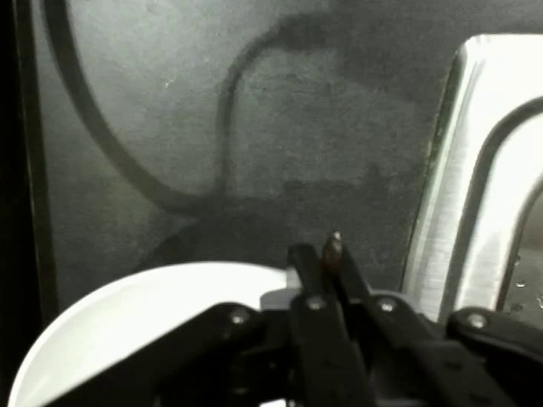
| pixel (489, 342) observed depth | 5in |
| pixel (250, 58) depth estimate | 9in |
| pixel (542, 140) camera distance | 9in |
| pixel (110, 126) distance to camera | 10in |
| real distance pixel (161, 77) to pixel (489, 342) | 7in |
| pixel (343, 82) depth from viewpoint | 9in |
| pixel (161, 77) distance from viewpoint | 9in |
| pixel (84, 315) z-depth | 7in |
